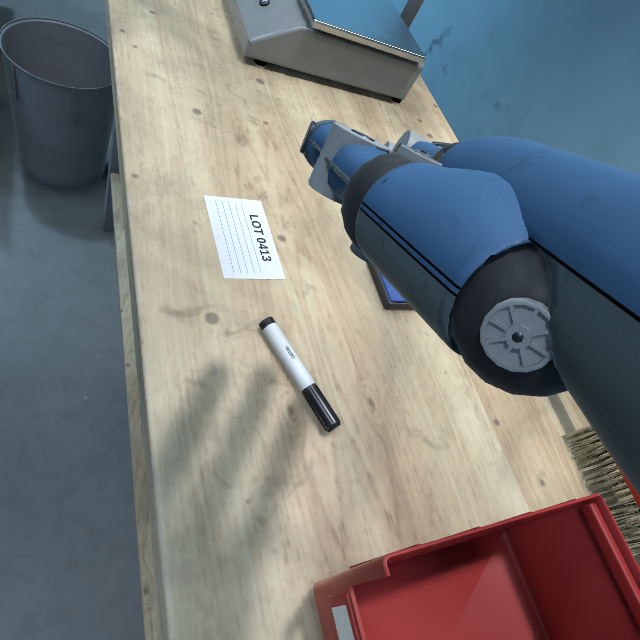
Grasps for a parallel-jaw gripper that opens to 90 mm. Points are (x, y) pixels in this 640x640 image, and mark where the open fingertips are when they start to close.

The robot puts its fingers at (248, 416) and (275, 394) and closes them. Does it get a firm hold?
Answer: No

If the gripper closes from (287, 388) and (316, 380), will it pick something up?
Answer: Yes

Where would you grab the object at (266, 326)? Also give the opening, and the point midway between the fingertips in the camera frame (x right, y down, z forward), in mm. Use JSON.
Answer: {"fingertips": [[281, 381], [309, 369]], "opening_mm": 37, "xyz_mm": [-25, 58, 499]}

